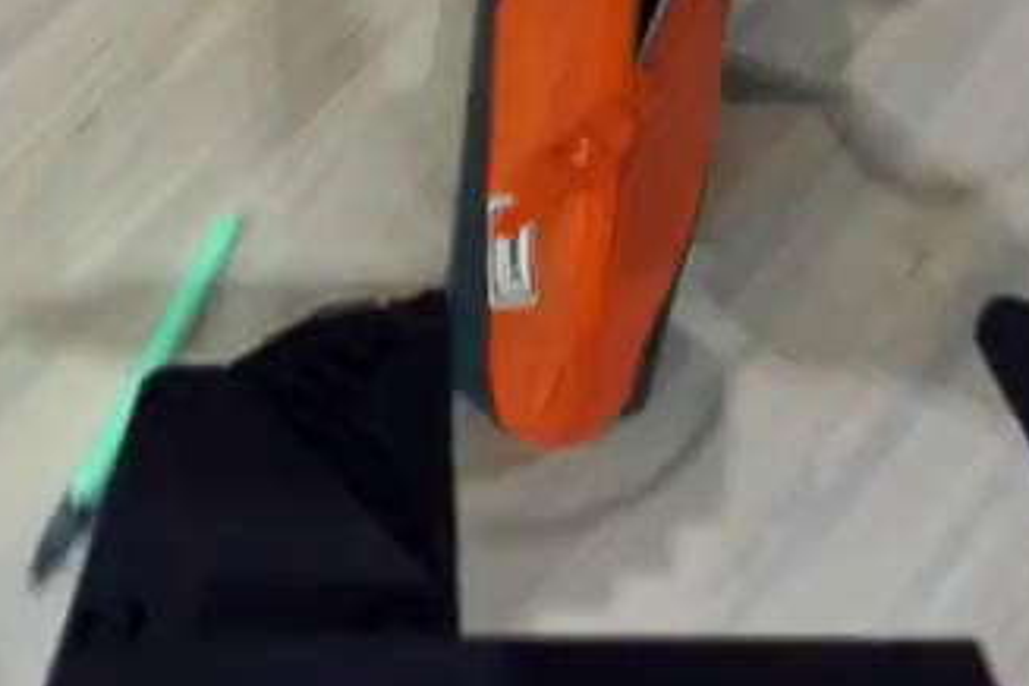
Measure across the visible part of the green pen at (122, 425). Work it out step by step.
True span: about 14.3 cm
Edges: (35, 586), (237, 216)
Span in the image = sqrt((237 - 35)^2 + (586 - 216)^2) = 422 px
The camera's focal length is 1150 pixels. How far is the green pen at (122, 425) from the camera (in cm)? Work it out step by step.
Distance from the camera = focal length * true span / span in the image = 1150 * 14.3 / 422 = 39.0 cm
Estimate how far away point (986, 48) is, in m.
0.48
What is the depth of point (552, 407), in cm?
37.0
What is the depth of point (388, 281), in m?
0.42
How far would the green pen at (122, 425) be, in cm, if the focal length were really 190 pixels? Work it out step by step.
Distance from the camera = focal length * true span / span in the image = 190 * 14.3 / 422 = 6.4 cm
